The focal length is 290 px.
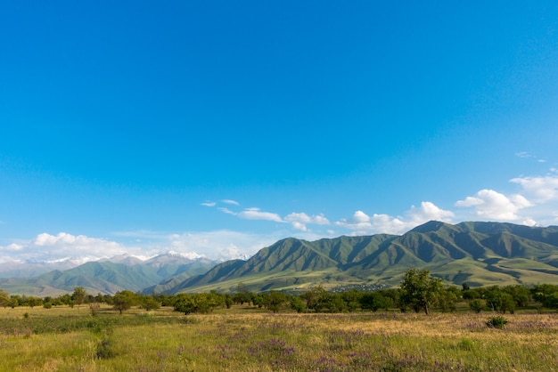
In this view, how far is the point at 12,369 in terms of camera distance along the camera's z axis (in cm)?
1259

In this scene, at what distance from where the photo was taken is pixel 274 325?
30484 millimetres

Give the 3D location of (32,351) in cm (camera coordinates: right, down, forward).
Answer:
(-1423, 960, 1662)

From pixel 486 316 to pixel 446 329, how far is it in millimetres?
18988

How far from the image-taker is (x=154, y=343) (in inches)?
733

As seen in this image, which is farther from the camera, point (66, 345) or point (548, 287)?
point (548, 287)

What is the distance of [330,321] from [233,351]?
22.1 meters

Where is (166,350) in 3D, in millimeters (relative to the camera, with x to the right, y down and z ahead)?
(-6351, 9263, 16219)

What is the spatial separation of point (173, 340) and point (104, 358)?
597 cm

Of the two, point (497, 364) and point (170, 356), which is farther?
point (170, 356)

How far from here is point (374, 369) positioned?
1051cm

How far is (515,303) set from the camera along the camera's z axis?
226 feet

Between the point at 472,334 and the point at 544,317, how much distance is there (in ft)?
83.5

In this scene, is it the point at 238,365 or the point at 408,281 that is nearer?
the point at 238,365

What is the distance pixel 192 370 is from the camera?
36.1 feet

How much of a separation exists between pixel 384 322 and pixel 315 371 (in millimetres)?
24376

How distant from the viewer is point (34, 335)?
25.8m

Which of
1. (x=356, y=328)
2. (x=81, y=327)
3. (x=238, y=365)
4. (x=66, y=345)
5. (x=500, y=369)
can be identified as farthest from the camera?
(x=81, y=327)

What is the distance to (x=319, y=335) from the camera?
67.3ft

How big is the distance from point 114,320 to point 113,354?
94.4 feet

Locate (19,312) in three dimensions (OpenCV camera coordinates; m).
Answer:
(-68.52, 33.50, 75.94)

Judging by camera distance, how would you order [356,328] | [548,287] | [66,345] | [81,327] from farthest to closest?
[548,287]
[81,327]
[356,328]
[66,345]

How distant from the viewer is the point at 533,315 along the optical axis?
40.2 metres
